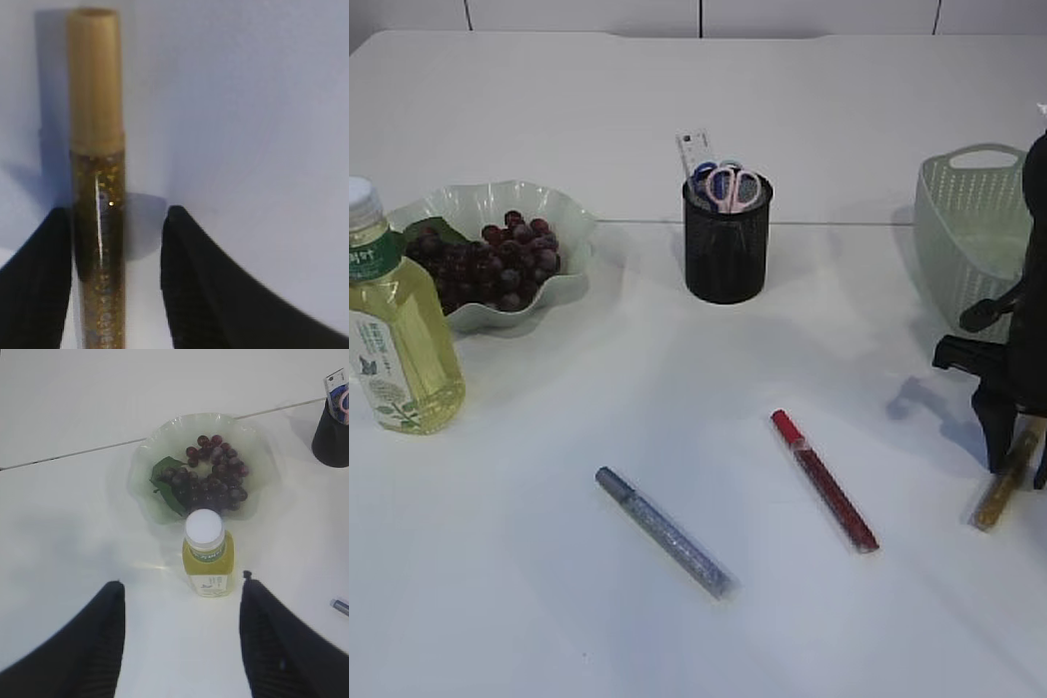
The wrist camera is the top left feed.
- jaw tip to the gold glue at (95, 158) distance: 3 centimetres
